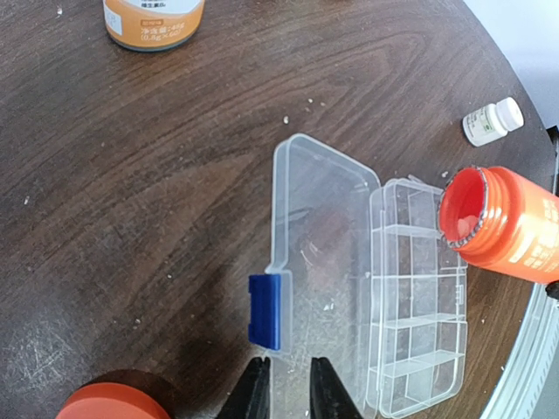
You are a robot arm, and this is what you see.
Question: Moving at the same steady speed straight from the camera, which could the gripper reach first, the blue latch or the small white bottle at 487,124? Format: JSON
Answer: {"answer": "the blue latch"}

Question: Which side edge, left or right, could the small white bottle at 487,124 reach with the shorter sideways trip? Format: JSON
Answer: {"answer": "right"}

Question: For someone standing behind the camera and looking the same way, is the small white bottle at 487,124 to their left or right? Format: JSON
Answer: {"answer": "right"}

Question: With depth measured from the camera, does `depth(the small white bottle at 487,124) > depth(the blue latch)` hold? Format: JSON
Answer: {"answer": "yes"}

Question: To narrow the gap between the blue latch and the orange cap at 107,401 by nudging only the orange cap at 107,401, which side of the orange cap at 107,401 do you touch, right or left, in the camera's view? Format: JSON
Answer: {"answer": "left"}

